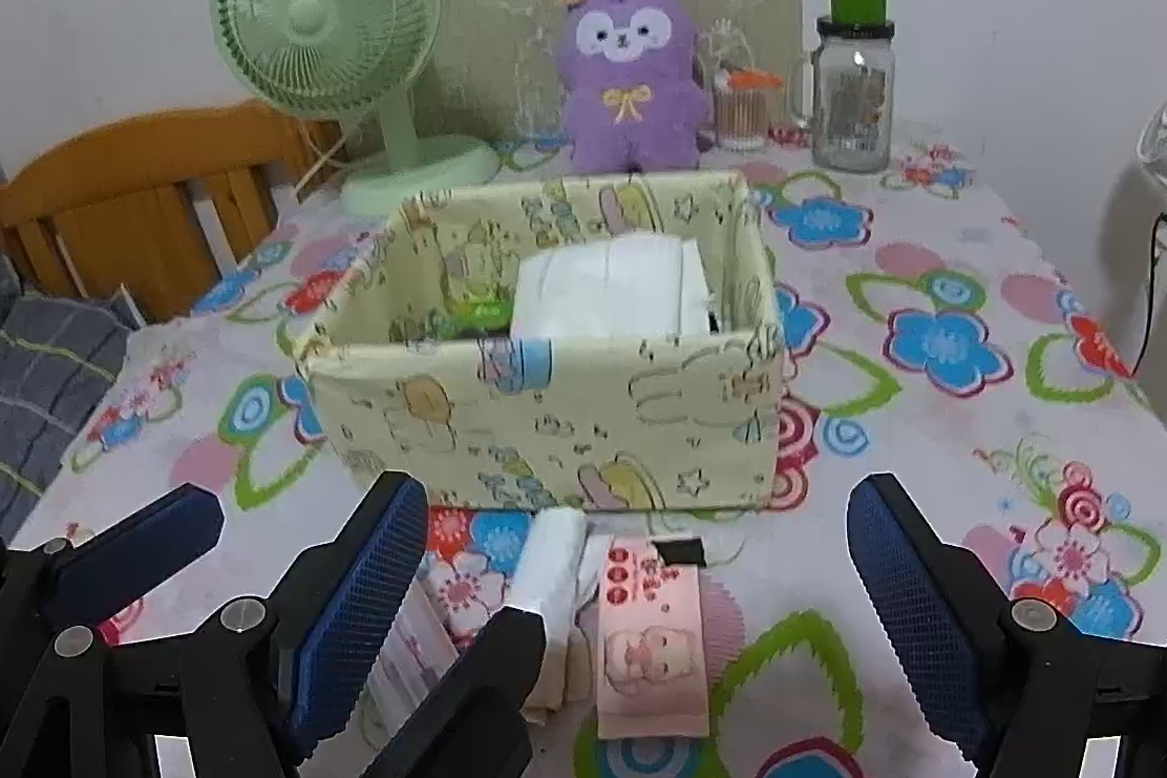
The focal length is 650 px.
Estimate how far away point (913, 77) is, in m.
0.65
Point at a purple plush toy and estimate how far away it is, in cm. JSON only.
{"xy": [630, 76], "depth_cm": 56.3}
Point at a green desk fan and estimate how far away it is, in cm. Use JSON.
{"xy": [325, 23], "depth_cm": 43.9}
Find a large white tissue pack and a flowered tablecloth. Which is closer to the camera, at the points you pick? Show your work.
Large white tissue pack: at (609, 280), depth ≈ 28.7 cm
Flowered tablecloth: at (956, 349), depth ≈ 35.3 cm
Depths: 28.7 < 35.3
Closer to the camera: large white tissue pack
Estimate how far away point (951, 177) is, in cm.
54.9
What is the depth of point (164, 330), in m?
0.65
